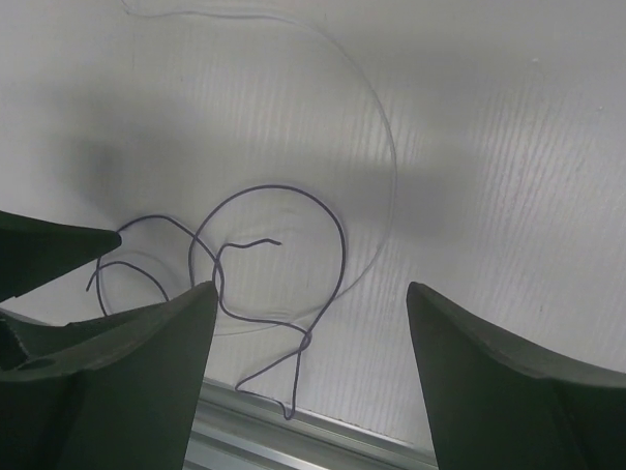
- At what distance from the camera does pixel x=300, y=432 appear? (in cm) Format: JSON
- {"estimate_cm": 27}
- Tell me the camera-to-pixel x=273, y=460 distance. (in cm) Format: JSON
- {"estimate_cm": 28}
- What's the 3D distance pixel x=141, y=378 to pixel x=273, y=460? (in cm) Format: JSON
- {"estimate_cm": 24}
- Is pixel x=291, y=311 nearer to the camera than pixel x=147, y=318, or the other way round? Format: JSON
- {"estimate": "pixel x=147, y=318"}
